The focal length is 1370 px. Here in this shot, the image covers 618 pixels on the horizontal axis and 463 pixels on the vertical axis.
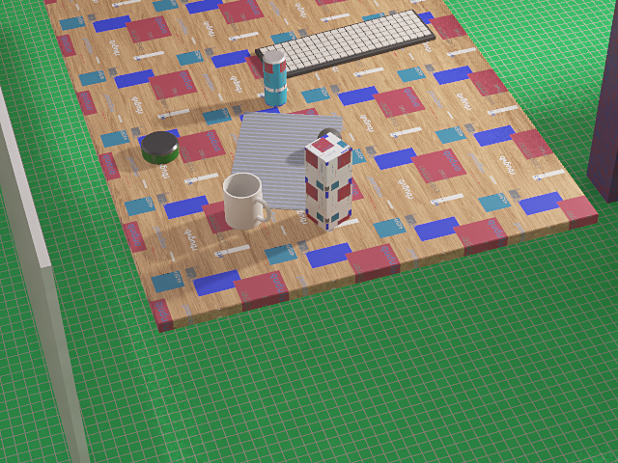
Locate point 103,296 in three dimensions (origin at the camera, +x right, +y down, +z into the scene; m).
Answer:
(-0.614, 0.195, 4.114)

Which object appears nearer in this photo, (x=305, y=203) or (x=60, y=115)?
(x=305, y=203)

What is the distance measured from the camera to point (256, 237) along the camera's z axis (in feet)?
9.588

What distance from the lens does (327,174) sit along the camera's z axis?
111.00 inches

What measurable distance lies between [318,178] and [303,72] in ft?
1.817

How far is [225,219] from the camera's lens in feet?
9.713

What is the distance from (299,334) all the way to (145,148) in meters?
1.084

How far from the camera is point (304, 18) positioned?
350.8 cm

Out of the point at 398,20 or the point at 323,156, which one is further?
the point at 398,20

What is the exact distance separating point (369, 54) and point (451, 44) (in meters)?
0.212

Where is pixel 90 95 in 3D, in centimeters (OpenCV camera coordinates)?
(-52.3, -32.7, 328.8)

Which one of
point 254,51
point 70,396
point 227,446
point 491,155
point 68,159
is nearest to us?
point 70,396

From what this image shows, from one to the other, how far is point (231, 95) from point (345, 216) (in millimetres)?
519

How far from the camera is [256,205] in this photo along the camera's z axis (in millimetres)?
2907

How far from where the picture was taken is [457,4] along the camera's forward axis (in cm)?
521.0

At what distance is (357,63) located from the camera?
11.051ft

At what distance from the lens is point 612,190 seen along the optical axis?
14.264 feet
